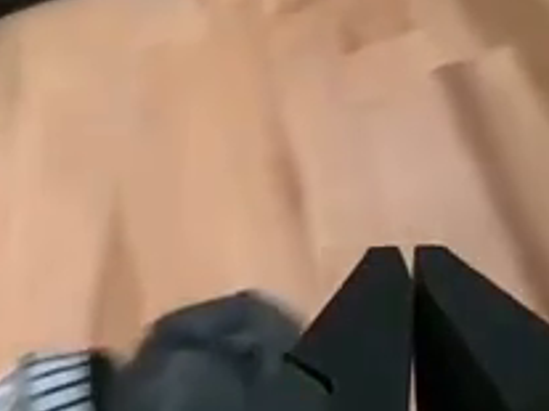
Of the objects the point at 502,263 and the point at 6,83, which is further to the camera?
the point at 6,83

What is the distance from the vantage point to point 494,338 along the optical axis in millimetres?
78

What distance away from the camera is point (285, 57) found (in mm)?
536

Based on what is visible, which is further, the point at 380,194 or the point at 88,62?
the point at 88,62

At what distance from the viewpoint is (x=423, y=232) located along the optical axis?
1.363 feet

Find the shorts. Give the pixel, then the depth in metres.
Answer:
(210, 391), 0.369 metres

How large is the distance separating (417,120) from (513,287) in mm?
120

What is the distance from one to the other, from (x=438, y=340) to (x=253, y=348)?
30.2cm

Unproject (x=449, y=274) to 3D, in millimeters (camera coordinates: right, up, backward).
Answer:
(20, -8, -96)

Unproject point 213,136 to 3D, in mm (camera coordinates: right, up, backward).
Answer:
(-35, 41, -509)

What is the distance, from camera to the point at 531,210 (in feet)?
1.322

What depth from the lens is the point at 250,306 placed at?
1.320 feet

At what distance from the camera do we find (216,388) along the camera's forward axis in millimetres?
370

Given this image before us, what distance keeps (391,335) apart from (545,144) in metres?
0.369

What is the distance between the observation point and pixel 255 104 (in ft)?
1.688

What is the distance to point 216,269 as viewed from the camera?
44.4cm

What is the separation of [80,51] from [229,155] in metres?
0.180
